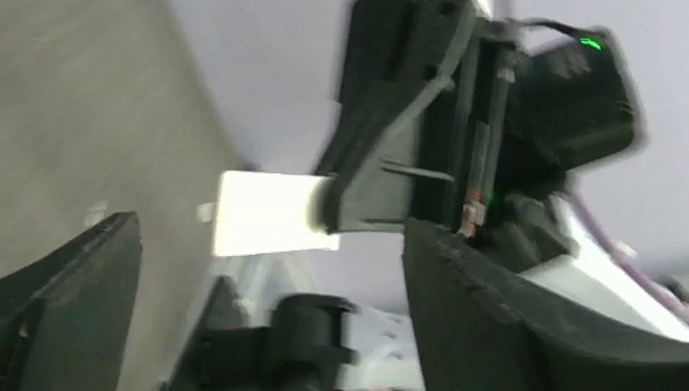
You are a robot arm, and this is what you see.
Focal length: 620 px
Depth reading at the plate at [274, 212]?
Around 18.6 cm
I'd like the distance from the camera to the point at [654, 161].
Around 77.0 cm
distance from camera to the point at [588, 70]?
Around 31.7 cm
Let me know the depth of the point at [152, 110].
Around 58.9 cm
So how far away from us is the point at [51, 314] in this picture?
Around 8.8 cm
